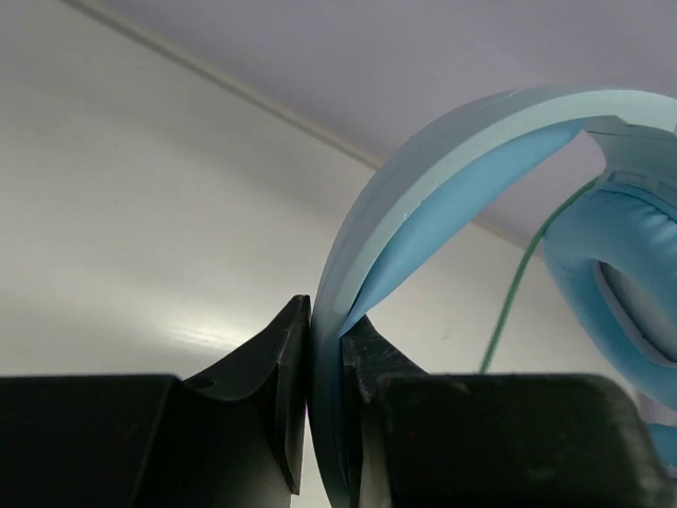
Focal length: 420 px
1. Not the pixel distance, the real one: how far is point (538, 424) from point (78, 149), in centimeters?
43.0cm.
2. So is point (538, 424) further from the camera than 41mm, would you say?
No.
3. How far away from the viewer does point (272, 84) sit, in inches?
18.8in.
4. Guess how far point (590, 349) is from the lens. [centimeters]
70.4cm.
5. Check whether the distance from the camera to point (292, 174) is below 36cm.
No.
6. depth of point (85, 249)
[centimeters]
34.2cm.
